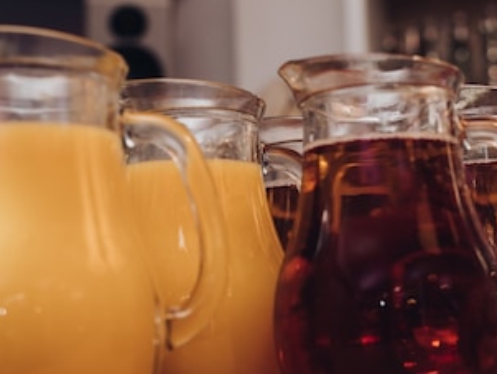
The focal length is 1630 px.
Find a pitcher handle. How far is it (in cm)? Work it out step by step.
Pixel: (203, 221)
Endpoints: (168, 117), (208, 322)
Apparent size = √((208 - 168)² + (322 - 117)²) = 209 px
Actual size ≈ 10.3 cm
Depth = focal length × actual size / apparent size = 1630 × 10.3 / 209 = 80.3 cm
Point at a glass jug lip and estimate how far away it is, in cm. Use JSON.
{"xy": [17, 50], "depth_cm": 77.1}
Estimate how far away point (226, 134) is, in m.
0.91
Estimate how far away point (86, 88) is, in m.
0.79
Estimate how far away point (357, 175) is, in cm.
82.0
